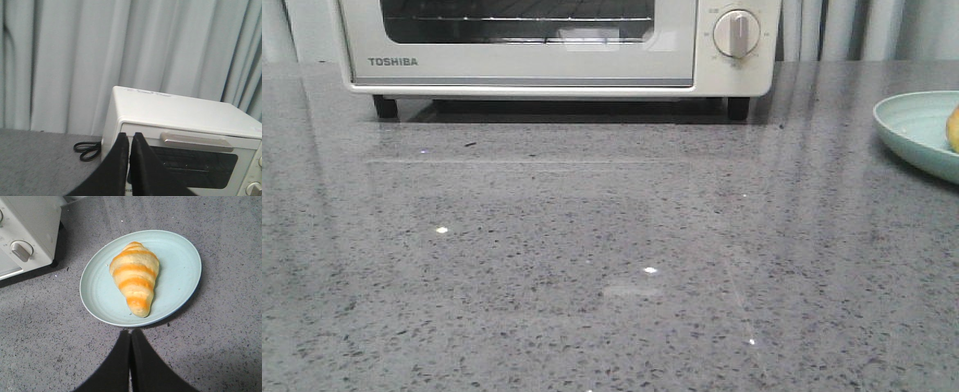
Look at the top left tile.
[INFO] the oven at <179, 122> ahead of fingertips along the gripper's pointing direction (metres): 0.239
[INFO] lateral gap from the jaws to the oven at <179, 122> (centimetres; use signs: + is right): 9.6
